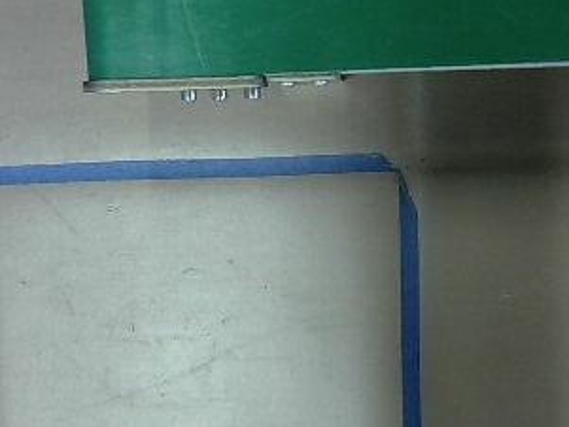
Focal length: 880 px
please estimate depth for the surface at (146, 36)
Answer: Approximately 38.7 cm.
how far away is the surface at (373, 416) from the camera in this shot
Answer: Approximately 47.7 cm.
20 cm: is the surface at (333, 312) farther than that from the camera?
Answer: Yes.
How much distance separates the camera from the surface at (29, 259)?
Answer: Approximately 47.7 cm.
